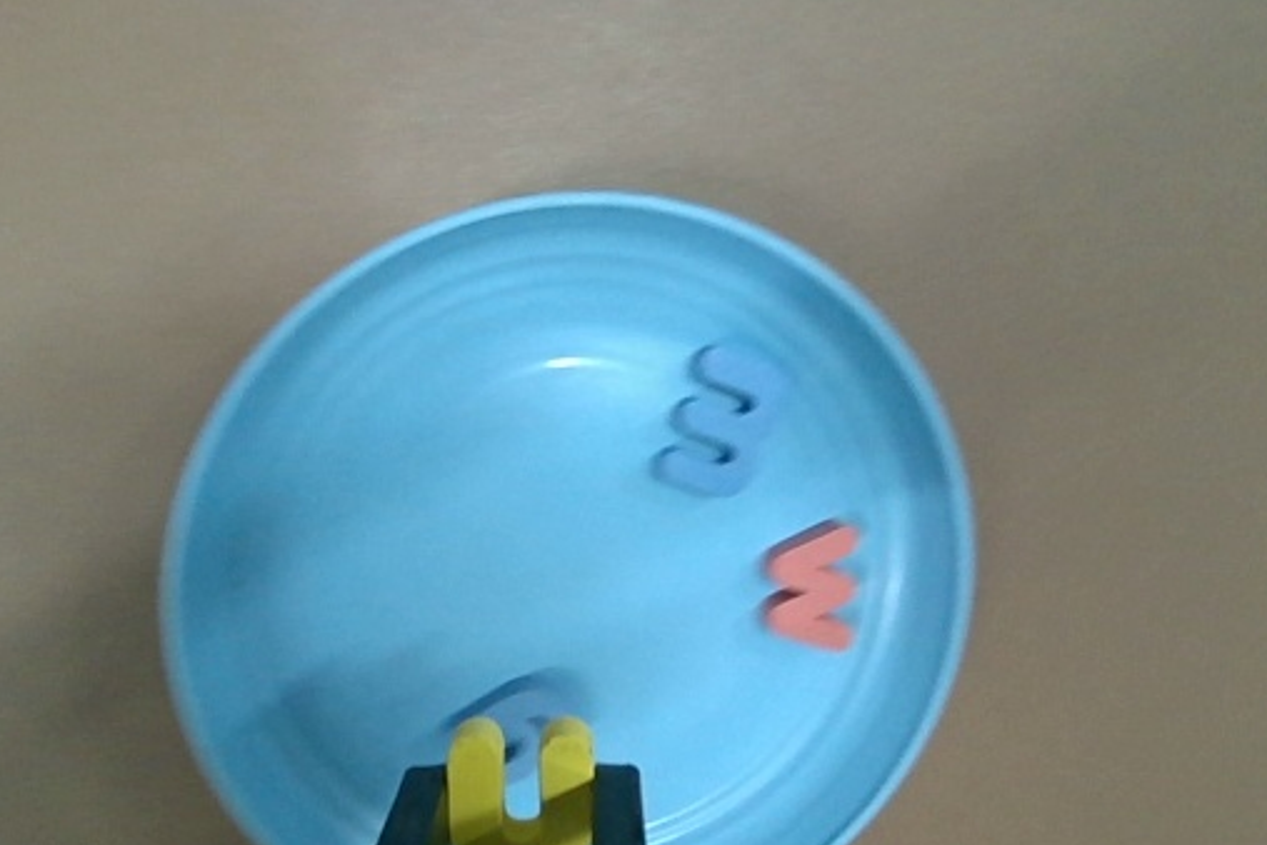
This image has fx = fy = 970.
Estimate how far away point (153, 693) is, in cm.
24.9
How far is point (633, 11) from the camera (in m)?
0.23
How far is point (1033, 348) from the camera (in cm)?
26.4
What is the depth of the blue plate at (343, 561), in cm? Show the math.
Physical span: about 19.4 cm
Edges: (171, 513), (973, 574)
Span in the image = sqrt((973 - 171)^2 + (574 - 513)^2) = 804 px
Distance from the camera = focal length * physical span / span in the image = 970 * 19.4 / 804 = 23.4 cm
